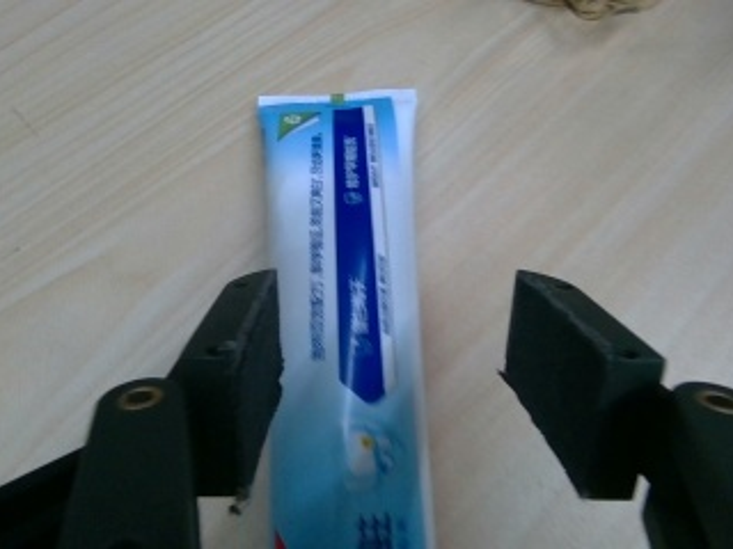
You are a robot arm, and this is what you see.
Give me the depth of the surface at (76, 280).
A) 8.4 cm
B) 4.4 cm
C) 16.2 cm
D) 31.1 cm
C
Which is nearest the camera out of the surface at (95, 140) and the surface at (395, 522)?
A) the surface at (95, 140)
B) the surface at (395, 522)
B
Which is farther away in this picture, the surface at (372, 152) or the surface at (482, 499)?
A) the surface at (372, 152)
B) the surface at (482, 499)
A
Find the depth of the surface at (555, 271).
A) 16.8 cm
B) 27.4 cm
A
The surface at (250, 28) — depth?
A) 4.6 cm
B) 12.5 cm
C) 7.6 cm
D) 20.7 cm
D
